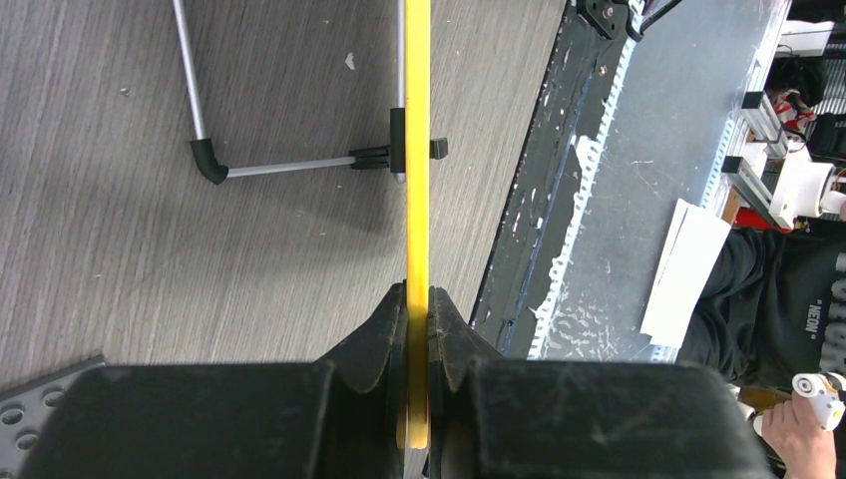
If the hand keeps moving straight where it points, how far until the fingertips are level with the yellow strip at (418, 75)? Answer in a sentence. The gripper's remaining advance to be level with the yellow strip at (418, 75) is 0.012 m.
